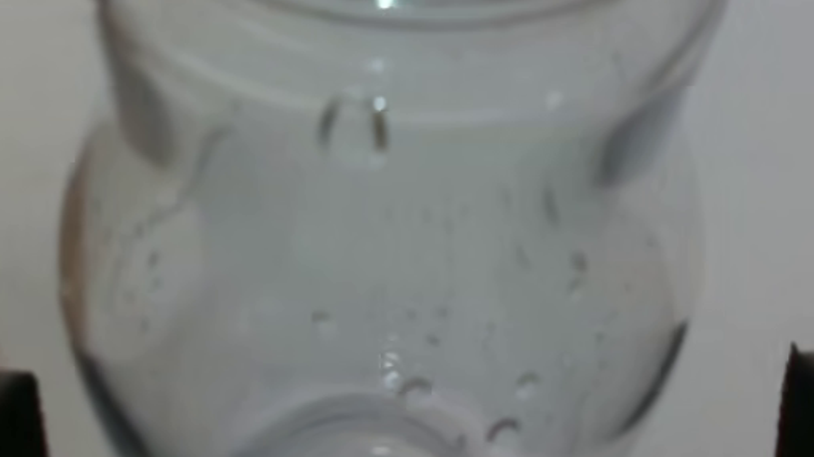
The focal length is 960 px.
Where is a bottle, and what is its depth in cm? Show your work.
Position in the image: (397, 180)
Opposite edges: (77, 162), (690, 162)
Size in the image = 690 − 77 = 613 px
Physical size ≈ 15.7 cm
Distance = focal length × physical size / size in the image = 960 × 15.7 / 613 = 24.6 cm
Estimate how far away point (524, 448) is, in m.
0.194
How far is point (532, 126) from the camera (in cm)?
25.7
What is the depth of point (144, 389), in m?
0.201
